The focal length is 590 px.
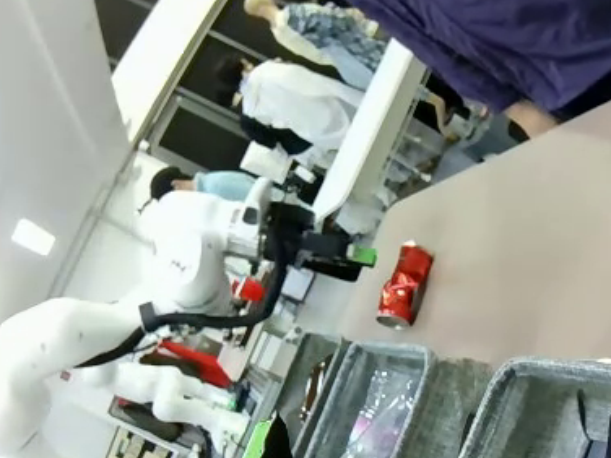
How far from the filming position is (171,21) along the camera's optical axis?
6073 millimetres

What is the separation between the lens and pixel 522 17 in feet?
1.892

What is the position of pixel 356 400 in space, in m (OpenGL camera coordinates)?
(0.067, -0.228, -0.766)

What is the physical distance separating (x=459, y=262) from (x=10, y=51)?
9.329ft

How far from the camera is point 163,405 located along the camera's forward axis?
229.6cm

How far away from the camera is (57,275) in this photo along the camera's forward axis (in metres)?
5.376

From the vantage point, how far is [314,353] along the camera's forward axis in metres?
1.029

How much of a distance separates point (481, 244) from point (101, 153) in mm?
5023

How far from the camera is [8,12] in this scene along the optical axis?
101.17 inches

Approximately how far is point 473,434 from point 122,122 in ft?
18.114

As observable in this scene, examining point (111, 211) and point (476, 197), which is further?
point (111, 211)

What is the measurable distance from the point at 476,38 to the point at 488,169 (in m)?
0.223

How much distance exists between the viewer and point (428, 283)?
84.5cm

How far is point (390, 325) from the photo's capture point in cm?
88.1

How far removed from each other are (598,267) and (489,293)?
18.5 cm

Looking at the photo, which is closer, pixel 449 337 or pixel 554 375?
pixel 554 375

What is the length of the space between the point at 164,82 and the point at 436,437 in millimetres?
6094

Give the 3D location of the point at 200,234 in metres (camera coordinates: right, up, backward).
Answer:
(-0.146, -0.007, -0.816)

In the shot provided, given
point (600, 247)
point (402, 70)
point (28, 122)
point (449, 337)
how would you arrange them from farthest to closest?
point (28, 122)
point (402, 70)
point (449, 337)
point (600, 247)

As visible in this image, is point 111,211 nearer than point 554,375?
No

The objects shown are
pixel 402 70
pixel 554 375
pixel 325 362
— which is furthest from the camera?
pixel 402 70

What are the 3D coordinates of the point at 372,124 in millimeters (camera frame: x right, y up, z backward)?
(247, 389, -2162)

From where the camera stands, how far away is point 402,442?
467 mm
